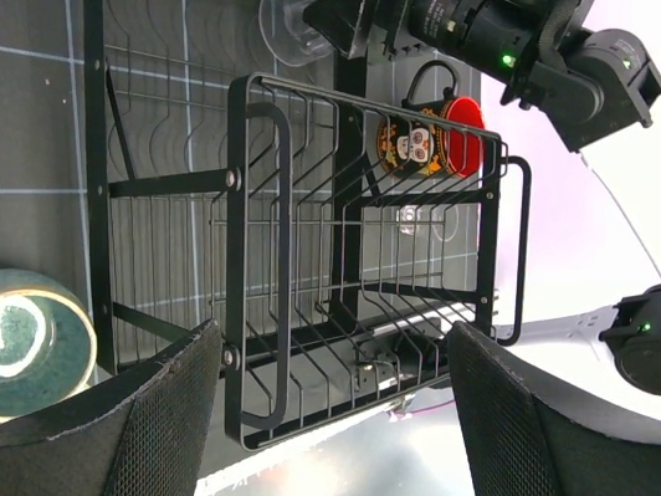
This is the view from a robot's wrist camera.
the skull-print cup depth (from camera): 0.622 metres.
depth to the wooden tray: Not in view.
